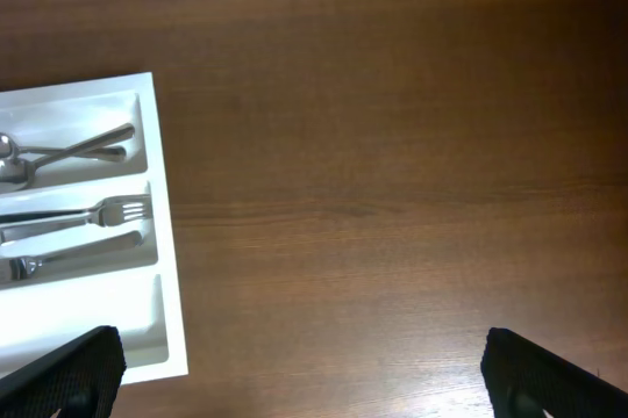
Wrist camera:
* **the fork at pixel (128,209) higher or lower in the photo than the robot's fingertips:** higher
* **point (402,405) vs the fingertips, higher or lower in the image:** lower
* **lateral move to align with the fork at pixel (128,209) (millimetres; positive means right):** -205
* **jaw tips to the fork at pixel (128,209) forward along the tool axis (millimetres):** 332
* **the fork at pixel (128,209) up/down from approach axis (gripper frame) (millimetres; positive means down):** 116
